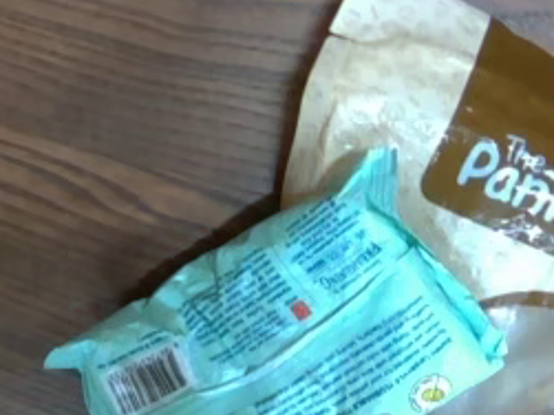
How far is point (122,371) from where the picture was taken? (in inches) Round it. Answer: It's 8 inches away.
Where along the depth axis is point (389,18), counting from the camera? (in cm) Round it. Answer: That's 24 centimeters.
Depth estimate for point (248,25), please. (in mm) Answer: Depth: 255 millimeters.
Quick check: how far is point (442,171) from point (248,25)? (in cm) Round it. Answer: They're about 8 centimeters apart.
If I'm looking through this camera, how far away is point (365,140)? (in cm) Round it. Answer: 23 centimeters from the camera.
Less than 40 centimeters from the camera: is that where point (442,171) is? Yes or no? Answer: yes
